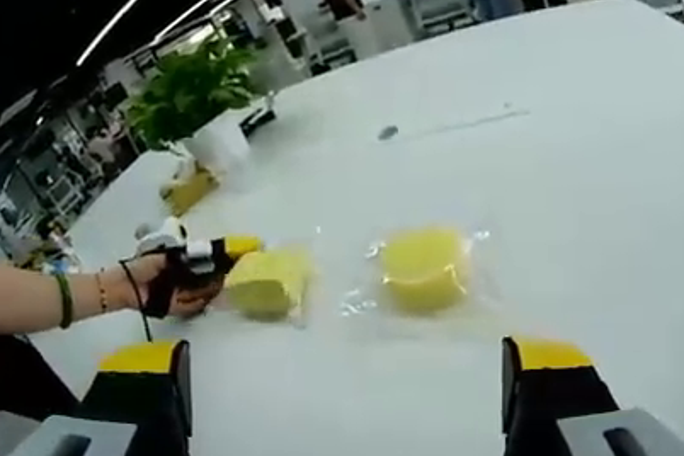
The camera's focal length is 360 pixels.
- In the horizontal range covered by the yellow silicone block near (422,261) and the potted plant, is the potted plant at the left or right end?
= left
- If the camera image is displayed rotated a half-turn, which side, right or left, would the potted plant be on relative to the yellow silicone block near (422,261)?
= right
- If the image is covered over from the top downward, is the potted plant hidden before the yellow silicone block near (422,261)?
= yes
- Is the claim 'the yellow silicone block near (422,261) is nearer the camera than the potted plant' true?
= yes
